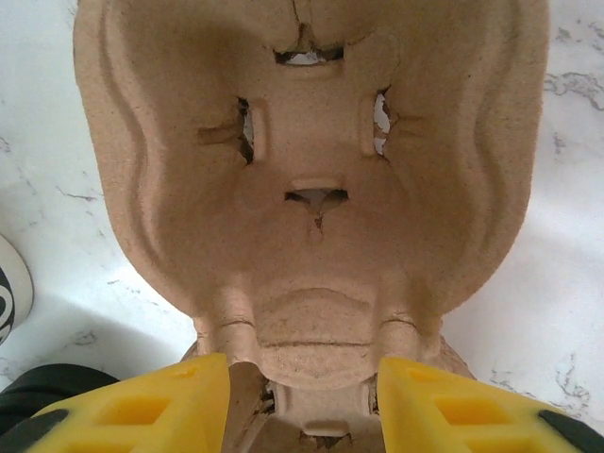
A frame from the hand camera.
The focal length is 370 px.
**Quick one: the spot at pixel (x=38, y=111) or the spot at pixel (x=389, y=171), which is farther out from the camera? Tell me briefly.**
The spot at pixel (x=38, y=111) is the more distant one.

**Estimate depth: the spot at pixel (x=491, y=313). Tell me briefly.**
15.7 cm from the camera.

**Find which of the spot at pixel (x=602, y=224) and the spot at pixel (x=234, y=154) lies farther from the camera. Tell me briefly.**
The spot at pixel (x=602, y=224) is farther.

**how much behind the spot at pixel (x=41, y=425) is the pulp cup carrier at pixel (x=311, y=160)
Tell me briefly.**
About 6.7 cm further away.

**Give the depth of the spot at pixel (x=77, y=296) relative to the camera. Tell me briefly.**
Estimated at 17.0 cm.

